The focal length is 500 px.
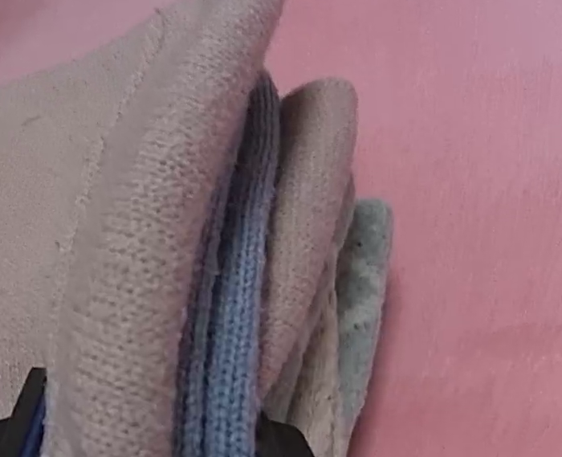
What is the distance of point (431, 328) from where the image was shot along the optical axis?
0.227 metres

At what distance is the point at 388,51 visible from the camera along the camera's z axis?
0.343 m

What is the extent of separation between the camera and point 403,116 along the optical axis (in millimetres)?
304

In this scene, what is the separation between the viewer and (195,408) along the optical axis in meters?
0.080

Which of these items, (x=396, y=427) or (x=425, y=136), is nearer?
(x=396, y=427)

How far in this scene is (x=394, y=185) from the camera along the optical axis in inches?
10.94

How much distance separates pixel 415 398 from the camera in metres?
0.211

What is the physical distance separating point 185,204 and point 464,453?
0.564ft

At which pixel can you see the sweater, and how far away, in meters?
(136, 224), 0.087 meters

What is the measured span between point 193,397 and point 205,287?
0.071 ft

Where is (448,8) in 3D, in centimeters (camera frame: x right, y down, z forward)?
(14.1, -16.7, 34.3)

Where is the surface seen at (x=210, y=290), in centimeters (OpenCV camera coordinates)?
(-1.3, 1.2, 9.3)

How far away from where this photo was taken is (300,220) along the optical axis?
0.395 feet

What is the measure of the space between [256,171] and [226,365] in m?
0.048

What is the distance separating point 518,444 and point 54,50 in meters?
0.694

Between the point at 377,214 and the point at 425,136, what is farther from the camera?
the point at 425,136

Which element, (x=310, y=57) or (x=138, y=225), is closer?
(x=138, y=225)

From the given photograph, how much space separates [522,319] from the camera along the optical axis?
0.210 m
